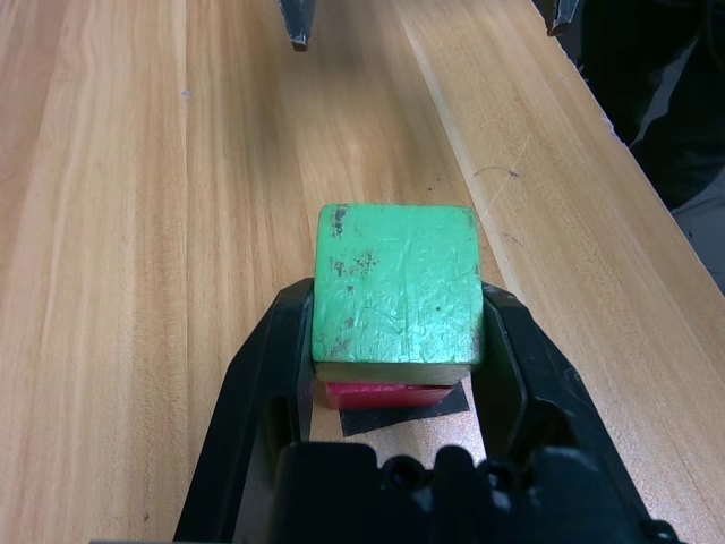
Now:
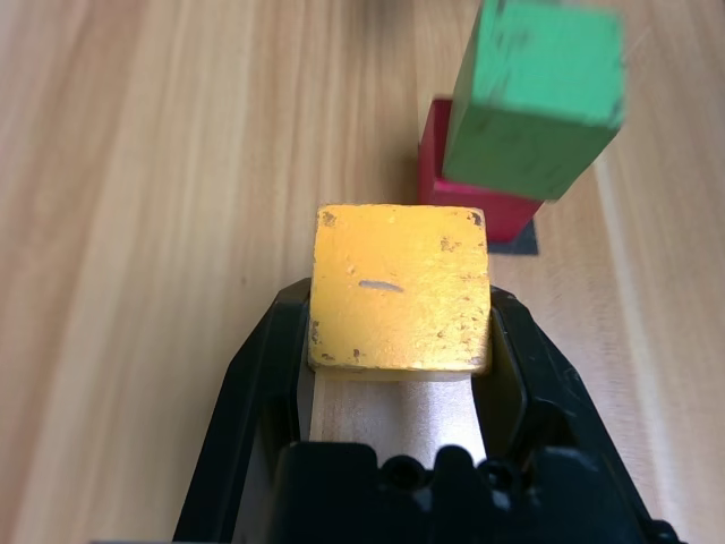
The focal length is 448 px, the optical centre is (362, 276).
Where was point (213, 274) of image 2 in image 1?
[110, 515]
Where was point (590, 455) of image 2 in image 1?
on the gripper
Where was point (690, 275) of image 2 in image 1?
[632, 394]
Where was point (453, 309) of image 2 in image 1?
moved
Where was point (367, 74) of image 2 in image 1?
[260, 235]
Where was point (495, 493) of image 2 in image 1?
on the gripper
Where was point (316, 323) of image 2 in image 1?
moved
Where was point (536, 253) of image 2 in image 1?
[466, 405]
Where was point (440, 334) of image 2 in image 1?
moved
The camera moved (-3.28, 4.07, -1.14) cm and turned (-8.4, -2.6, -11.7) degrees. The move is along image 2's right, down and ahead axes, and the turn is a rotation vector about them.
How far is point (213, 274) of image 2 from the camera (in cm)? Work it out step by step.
Same point in image 1: (110, 515)
Lens distortion: small
Without the rotation = (110, 515) rotated by (8.4, 2.6, 11.7) degrees = (116, 384)
Shift in y = 384 − 274 = 110 px
Pixels from centre = 384 − 276 = 108 px
Depth = (focal length × move down − pixels from centre × move ahead) ÷ shift = (448 × 4.07 − 108 × (-1.14)) ÷ 110 = (1823.36 − (-123.12)) ÷ 110 = 1946.48 ÷ 110 = 17.7 cm
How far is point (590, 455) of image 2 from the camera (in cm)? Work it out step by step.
Same point in image 1: it moves with the camera, so can't triangulate
Estimated depth ≈ 6.5 cm
